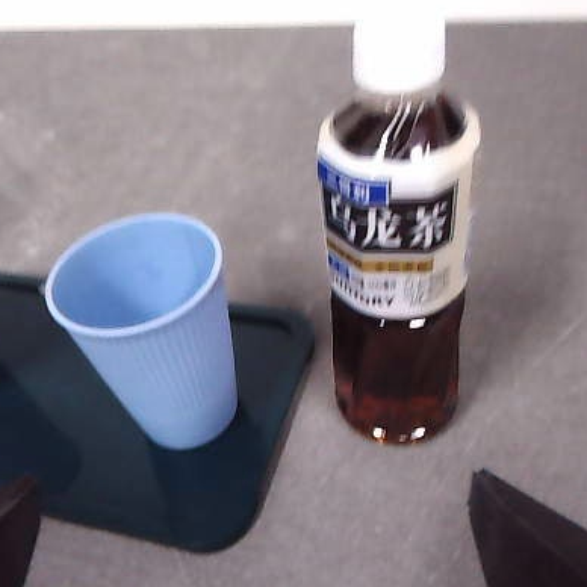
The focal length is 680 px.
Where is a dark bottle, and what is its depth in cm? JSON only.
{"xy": [401, 244], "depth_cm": 25.6}
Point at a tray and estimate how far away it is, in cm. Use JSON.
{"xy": [214, 501], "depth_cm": 34.6}
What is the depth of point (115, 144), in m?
0.602
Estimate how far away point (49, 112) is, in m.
0.660
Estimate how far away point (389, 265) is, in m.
0.265
